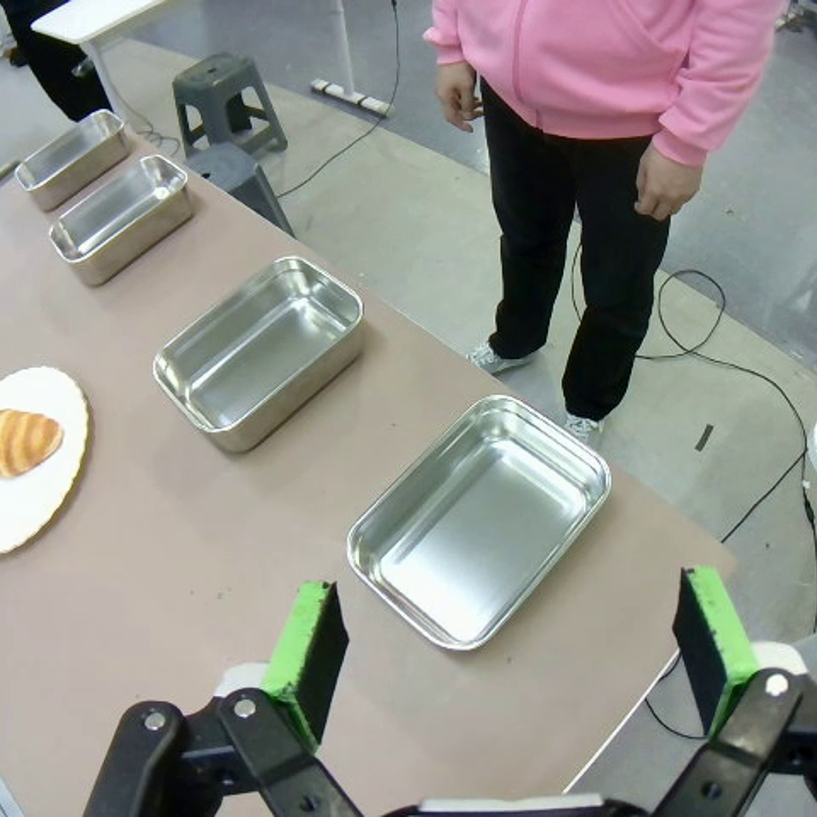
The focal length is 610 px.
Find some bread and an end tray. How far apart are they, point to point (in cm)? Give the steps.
Bread: pixel (11, 439), depth ~ 48.7 cm
End tray: pixel (480, 519), depth ~ 49.0 cm
Difference across the image ~ 47.1 cm
Depth difference = 49.0 - 48.7 = 0.3 cm
Distance = sqrt(difference across the image**2 + depth difference**2) = sqrt(47.1**2 + 0.3**2) = 47.1 cm
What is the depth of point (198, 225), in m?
0.69
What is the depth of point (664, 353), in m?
1.67
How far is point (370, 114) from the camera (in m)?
2.35
